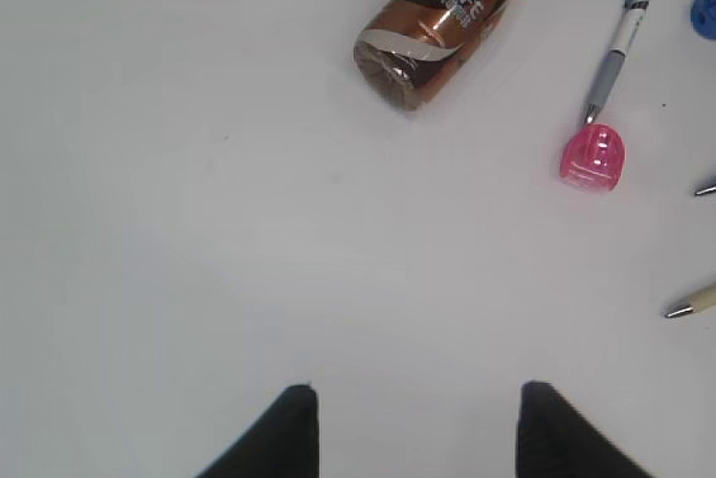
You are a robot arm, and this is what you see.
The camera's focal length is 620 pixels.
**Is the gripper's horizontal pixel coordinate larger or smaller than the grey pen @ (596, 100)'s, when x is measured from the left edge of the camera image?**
smaller

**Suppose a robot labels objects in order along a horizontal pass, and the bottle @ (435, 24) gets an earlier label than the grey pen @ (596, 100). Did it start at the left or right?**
left

